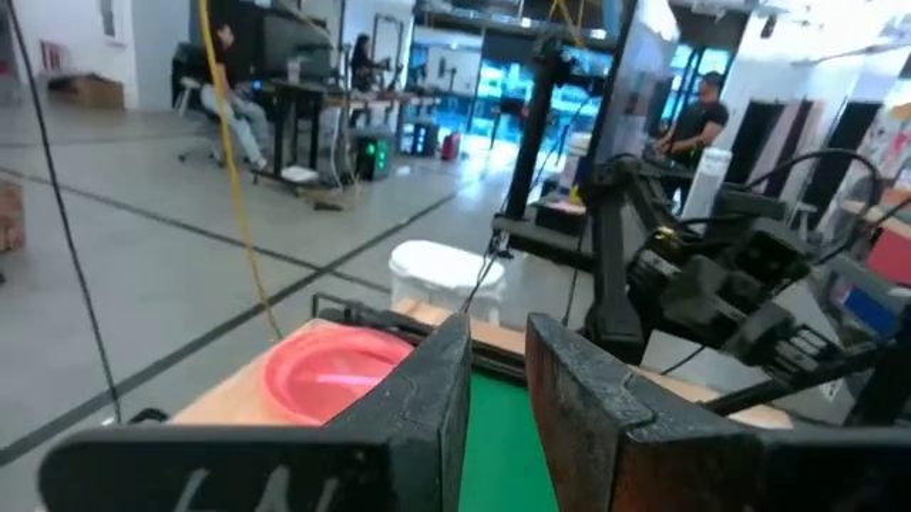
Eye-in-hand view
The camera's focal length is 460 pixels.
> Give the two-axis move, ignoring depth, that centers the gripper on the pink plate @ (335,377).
Translate 13.4cm to the left and 20.8cm down.
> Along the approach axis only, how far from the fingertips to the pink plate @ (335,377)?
29.1cm in the pointing direction.
